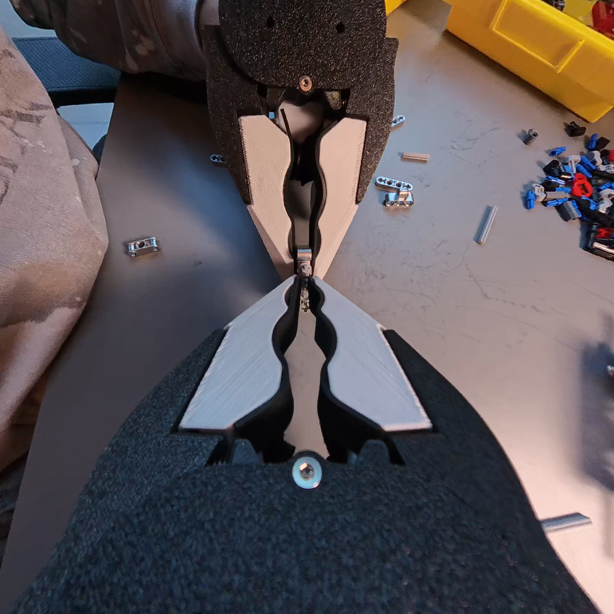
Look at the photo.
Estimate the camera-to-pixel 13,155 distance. 15.4 centimeters
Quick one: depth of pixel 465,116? 25.1 centimeters
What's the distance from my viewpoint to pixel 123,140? 22.9 centimeters
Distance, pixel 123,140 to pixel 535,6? 37.4 centimeters
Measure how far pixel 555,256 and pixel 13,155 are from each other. 38.3 centimeters
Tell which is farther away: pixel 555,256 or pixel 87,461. pixel 555,256
